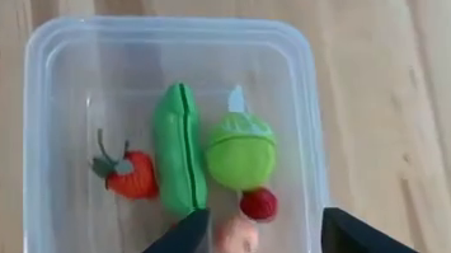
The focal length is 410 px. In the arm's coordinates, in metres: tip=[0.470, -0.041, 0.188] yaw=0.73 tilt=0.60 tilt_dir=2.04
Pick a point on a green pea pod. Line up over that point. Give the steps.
Green pea pod: pixel (178, 163)
Going straight down, the gripper lands at: (202, 237)
Gap right in the picture ≈ -0.020 m
Gap up in the picture ≈ 0.046 m
Picture right, in the arm's axes = (cos(yaw), sin(yaw)) = (cos(0.73), sin(0.73)) = (0.745, 0.667)
Picture up, in the arm's axes = (-sin(yaw), cos(yaw)) = (-0.667, 0.745)
Move = gap right × picture right + gap up × picture up = -0.020 × (0.745, 0.667) + 0.046 × (-0.667, 0.745) = (-0.046, 0.021) m
Target = tip + move = (0.470, -0.041) + (-0.046, 0.021) = (0.424, -0.020) m
Length of the move = √((-0.046)² + 0.021²) = 0.051 m
Lined up already (within 0.02 m)? 0.051 ≥ 0.02, so no
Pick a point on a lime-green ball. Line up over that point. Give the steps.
Lime-green ball: pixel (239, 151)
Going straight down, the gripper lands at: (202, 237)
Gap right in the picture ≈ 0.018 m
Gap up in the picture ≈ 0.053 m
Picture right, in the arm's axes = (cos(yaw), sin(yaw)) = (cos(0.73), sin(0.73)) = (0.745, 0.667)
Picture up, in the arm's axes = (-sin(yaw), cos(yaw)) = (-0.667, 0.745)
Move = gap right × picture right + gap up × picture up = 0.018 × (0.745, 0.667) + 0.053 × (-0.667, 0.745) = (-0.022, 0.051) m
Target = tip + move = (0.470, -0.041) + (-0.022, 0.051) = (0.448, 0.010) m
Length of the move = √((-0.022)² + 0.051²) = 0.056 m
Lined up already (within 0.02 m)? 0.056 ≥ 0.02, so no
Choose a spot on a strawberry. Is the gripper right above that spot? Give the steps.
Strawberry: pixel (127, 174)
Going straight down, the gripper lands at: (202, 237)
Gap right in the picture ≈ -0.052 m
Gap up in the picture ≈ 0.038 m
Picture right, in the arm's axes = (cos(yaw), sin(yaw)) = (cos(0.73), sin(0.73)) = (0.745, 0.667)
Picture up, in the arm's axes = (-sin(yaw), cos(yaw)) = (-0.667, 0.745)
Move = gap right × picture right + gap up × picture up = -0.052 × (0.745, 0.667) + 0.038 × (-0.667, 0.745) = (-0.064, -0.006) m
Target = tip + move = (0.470, -0.041) + (-0.064, -0.006) = (0.406, -0.047) m
Length of the move = √((-0.064)² + (-0.006)²) = 0.064 m
Lined up (within 0.02 m)? 0.064 ≥ 0.02, so no
